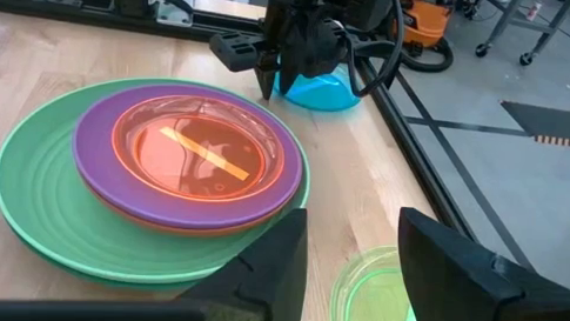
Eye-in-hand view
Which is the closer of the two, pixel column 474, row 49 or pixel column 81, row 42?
Pixel column 81, row 42

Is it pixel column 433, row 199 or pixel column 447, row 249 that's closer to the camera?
Pixel column 447, row 249

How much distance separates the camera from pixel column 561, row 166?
229.5 centimetres

